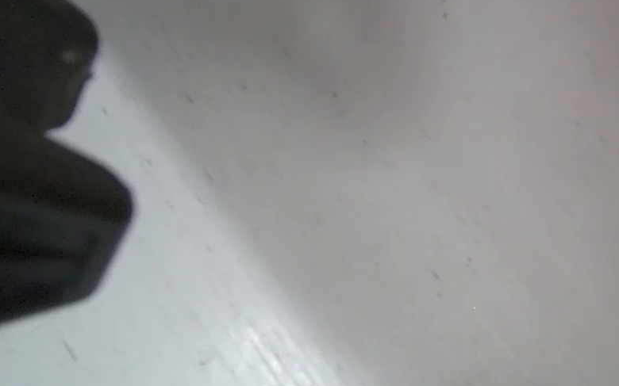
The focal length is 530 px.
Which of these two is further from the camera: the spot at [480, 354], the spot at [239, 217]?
The spot at [239, 217] is the more distant one.

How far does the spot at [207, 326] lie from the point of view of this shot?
Roughly 10.0cm.

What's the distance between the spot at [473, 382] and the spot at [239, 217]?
That's roughly 4.9cm.

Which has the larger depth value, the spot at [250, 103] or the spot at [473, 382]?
The spot at [250, 103] sits farther back.

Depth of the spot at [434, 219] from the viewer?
I'd say 8.6cm.

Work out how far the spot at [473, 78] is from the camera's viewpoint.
About 8.7cm from the camera.

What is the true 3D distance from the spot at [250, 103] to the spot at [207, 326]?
Just about 3.7cm.

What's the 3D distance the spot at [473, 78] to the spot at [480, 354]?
Approximately 4.2cm.

